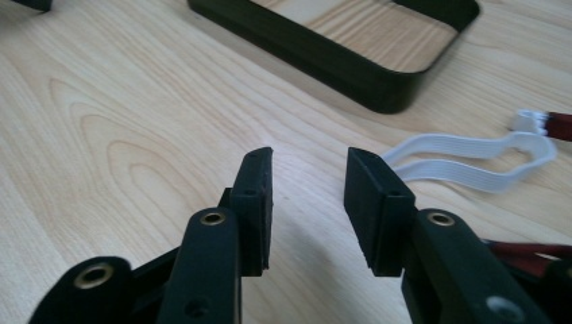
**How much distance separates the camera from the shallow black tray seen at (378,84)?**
15.3 centimetres

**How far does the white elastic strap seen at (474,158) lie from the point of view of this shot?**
15.3 centimetres

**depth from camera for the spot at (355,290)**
11.8 centimetres

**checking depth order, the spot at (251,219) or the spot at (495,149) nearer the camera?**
The spot at (251,219)

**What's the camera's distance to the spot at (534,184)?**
14.4 centimetres

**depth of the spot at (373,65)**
14.7 centimetres

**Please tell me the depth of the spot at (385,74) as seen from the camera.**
14.7 centimetres

